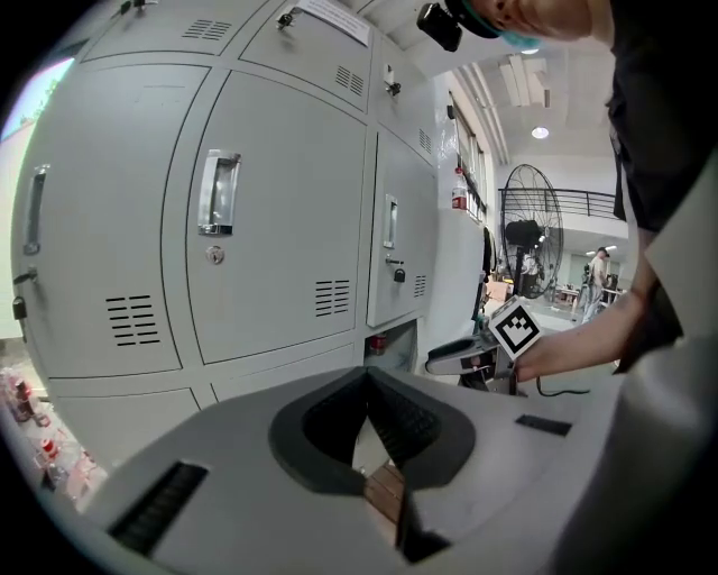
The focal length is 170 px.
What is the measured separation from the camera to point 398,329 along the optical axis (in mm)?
626

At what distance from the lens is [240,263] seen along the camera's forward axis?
0.187 m

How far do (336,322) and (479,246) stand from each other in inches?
33.05

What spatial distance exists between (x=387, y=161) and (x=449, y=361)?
1.341 ft

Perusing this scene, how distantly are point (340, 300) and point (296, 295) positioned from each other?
83 mm

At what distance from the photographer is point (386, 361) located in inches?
25.38

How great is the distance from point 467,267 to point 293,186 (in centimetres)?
68.5

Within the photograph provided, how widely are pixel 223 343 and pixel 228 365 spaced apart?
35 mm

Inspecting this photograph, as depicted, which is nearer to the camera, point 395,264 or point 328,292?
point 328,292

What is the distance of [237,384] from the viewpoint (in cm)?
19.9

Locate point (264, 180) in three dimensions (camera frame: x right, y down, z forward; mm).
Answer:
(-129, -142, 184)

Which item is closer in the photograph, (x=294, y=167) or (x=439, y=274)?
(x=294, y=167)

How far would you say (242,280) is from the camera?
193mm

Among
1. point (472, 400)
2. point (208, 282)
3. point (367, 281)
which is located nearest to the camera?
point (472, 400)

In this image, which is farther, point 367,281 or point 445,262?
point 445,262

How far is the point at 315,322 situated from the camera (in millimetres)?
277

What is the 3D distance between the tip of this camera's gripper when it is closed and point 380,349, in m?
0.578

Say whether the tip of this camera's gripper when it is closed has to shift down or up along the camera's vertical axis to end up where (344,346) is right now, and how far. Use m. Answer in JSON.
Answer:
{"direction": "down", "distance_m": 0.065}

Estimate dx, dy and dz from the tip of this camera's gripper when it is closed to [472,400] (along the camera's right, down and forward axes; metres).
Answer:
(0.042, -0.002, -0.050)

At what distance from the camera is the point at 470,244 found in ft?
2.040

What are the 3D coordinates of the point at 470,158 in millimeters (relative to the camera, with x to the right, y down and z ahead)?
(2602, -3083, 3069)

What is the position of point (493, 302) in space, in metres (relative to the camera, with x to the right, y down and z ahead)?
(2.533, 0.293, 2.798)

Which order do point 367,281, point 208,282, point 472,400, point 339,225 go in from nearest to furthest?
1. point 472,400
2. point 208,282
3. point 339,225
4. point 367,281

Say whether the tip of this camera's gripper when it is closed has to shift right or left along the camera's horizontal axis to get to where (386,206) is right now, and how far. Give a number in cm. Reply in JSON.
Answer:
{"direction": "right", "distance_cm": 4.1}

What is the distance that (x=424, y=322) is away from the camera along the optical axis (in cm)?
54.9

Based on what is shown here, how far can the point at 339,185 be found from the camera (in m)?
0.259

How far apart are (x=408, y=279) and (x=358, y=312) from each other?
0.559 feet
